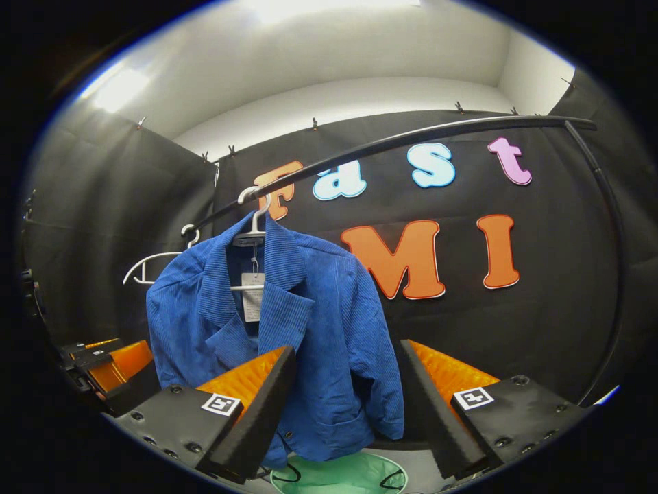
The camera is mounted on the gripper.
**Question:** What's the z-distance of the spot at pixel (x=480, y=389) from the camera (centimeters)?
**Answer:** 6 cm

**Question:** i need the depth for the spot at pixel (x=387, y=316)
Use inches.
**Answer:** 31 in

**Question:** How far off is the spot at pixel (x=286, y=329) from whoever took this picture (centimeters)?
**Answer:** 30 cm

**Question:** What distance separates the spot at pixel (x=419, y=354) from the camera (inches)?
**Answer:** 5 in

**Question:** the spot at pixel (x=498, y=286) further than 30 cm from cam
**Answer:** yep

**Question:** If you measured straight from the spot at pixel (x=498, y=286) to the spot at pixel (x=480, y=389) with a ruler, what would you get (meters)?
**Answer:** 0.83 m

